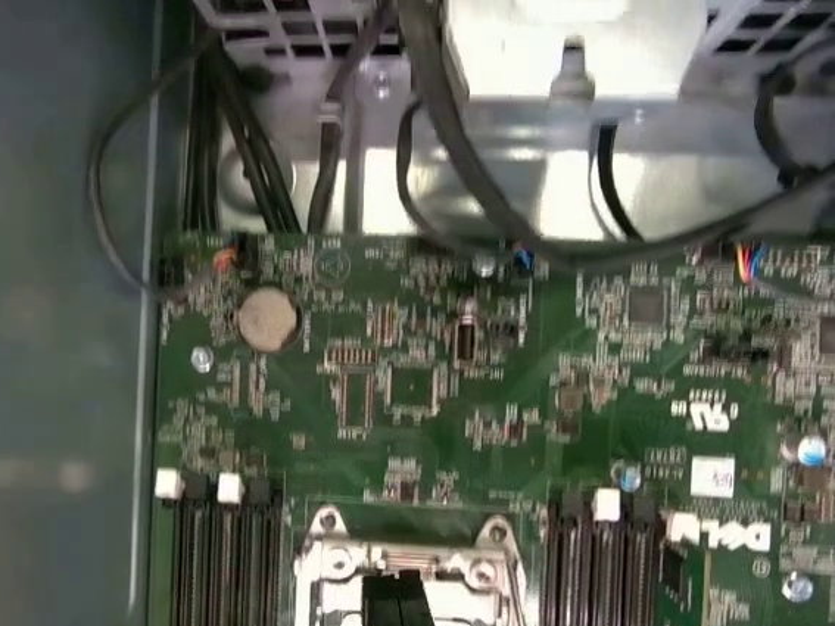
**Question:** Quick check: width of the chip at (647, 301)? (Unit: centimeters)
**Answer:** Around 1.2 cm, I'd say.

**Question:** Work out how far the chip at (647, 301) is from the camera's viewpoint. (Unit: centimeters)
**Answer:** It's about 18.6 cm away.

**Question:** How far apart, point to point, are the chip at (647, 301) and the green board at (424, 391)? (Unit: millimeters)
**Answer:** They're about 77 mm apart.

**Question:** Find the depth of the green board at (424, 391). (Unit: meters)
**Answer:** Roughly 0.194 m.

